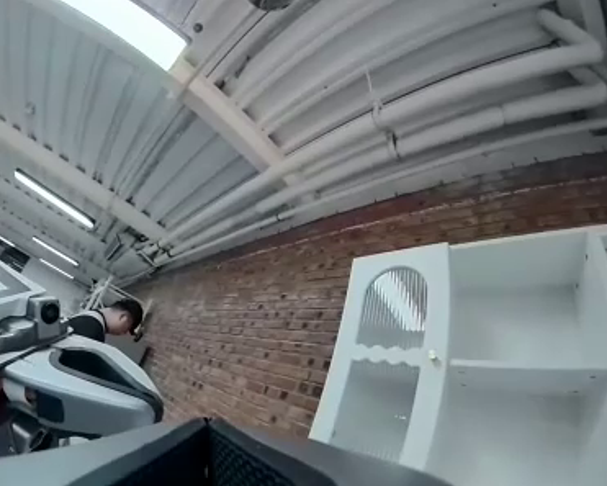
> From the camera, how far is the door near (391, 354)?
Estimated at 2.0 ft.
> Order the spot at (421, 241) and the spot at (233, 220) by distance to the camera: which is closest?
The closer one is the spot at (421, 241).
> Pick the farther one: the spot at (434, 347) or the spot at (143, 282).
The spot at (143, 282) is deeper.
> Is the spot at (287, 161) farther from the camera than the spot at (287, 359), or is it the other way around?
The spot at (287, 161) is the more distant one.
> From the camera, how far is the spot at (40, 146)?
Maybe 5.9 ft.
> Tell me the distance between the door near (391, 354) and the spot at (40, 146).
approx 12.0 ft
